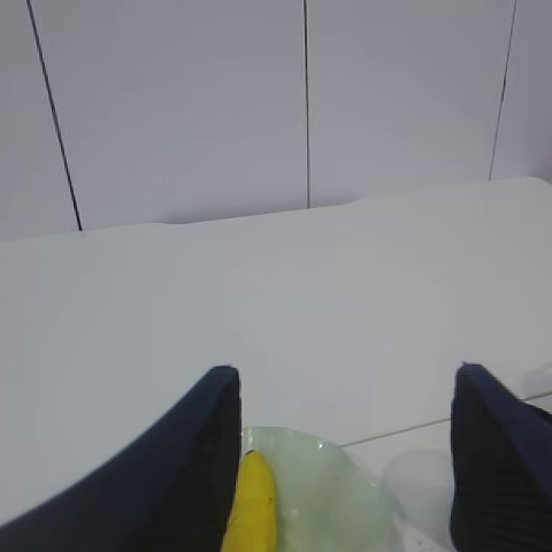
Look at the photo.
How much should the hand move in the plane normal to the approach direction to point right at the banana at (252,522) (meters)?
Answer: 0.066 meters left, 0.261 meters down.
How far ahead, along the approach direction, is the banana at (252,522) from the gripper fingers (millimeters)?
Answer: Approximately 221 millimeters.
